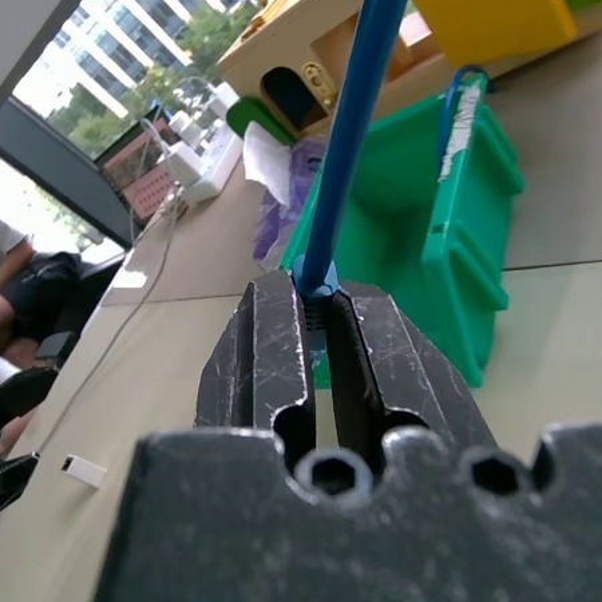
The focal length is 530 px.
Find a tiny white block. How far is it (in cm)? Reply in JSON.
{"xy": [84, 470], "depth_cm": 48.6}
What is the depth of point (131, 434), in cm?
50.6
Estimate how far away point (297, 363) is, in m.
0.07
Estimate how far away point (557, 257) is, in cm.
28.9
